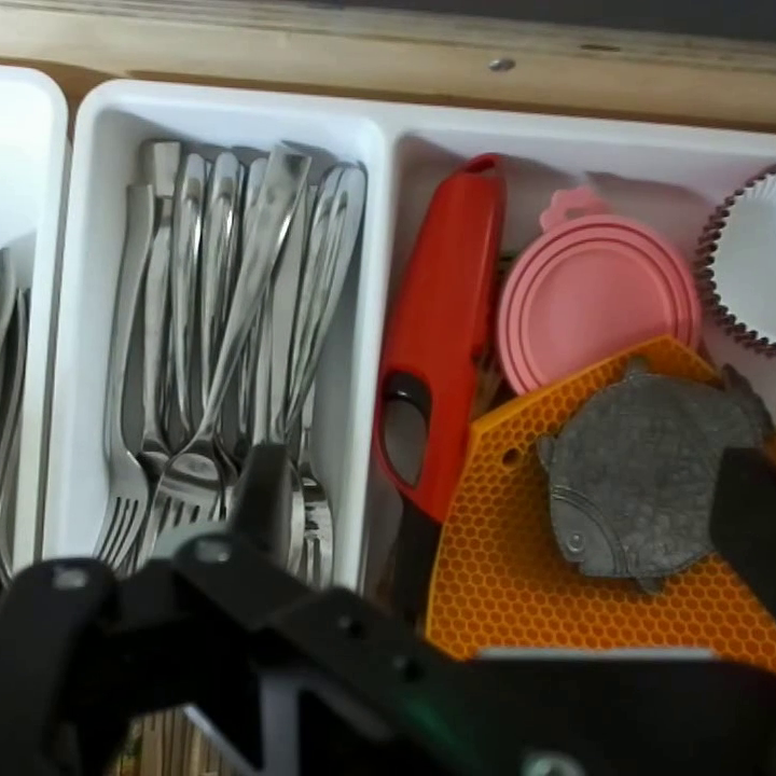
Seen from the camera, the forks lie at a depth of 34 centimeters.
Width-wise, the pink round lid comes in at 8 centimeters.
From the lens, the pink round lid is about 33 centimeters away.
The camera is separated from the orange honeycomb mat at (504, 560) by 33 centimeters.
